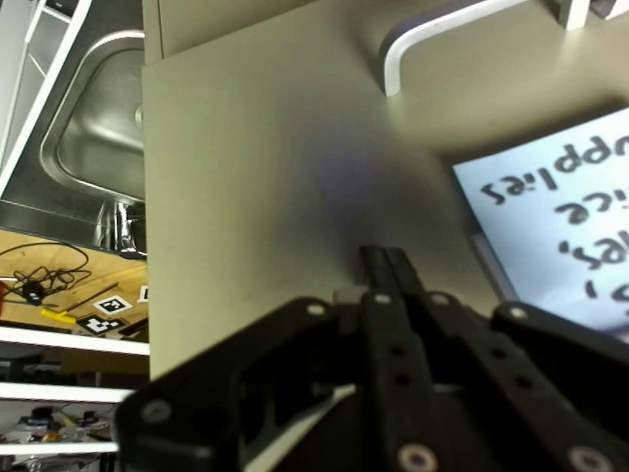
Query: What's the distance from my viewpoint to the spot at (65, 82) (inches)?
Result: 26.5 in
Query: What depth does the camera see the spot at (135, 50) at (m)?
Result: 0.711 m
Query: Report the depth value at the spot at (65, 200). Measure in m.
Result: 0.877 m
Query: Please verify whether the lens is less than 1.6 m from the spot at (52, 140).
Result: yes
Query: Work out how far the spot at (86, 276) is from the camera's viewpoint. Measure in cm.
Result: 103.6 cm
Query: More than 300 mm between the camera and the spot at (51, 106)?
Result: yes
